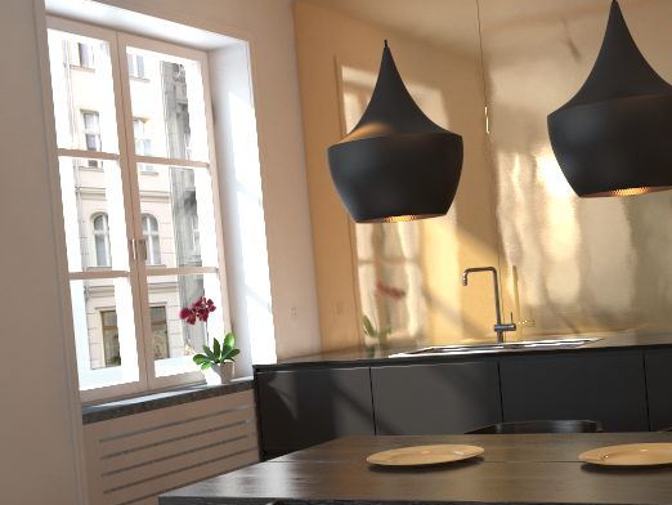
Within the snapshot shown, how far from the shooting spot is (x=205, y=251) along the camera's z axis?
28036 millimetres

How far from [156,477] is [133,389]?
1.46 feet

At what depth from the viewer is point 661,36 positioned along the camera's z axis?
5.22 m

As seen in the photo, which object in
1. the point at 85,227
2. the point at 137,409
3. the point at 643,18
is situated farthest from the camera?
the point at 85,227

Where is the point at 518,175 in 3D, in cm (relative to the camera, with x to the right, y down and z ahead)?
(89, -37, 557)

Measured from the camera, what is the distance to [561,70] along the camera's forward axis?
5453 mm

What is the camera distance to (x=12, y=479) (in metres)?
4.14

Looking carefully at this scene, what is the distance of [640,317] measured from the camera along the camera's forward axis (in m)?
5.28

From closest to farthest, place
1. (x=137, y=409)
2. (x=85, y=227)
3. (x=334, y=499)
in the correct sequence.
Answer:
(x=334, y=499) < (x=137, y=409) < (x=85, y=227)

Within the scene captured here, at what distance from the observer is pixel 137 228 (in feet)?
17.2

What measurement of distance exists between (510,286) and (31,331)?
2393mm

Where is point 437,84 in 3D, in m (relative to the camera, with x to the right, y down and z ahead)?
(0.51, -0.84, 5.78)

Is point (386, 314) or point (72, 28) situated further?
point (386, 314)

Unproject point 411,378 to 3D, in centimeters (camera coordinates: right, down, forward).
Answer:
(34, 56, 509)

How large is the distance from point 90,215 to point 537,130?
1791 inches

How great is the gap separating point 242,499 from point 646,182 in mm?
1360

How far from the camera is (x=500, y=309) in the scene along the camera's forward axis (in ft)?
18.4

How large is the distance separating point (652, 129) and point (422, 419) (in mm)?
2438

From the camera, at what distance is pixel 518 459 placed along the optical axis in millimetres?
3280

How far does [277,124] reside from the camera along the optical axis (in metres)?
5.96

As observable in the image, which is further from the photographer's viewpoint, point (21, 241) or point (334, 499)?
point (21, 241)

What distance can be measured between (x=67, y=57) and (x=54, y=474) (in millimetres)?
47826

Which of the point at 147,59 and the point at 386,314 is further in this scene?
the point at 147,59
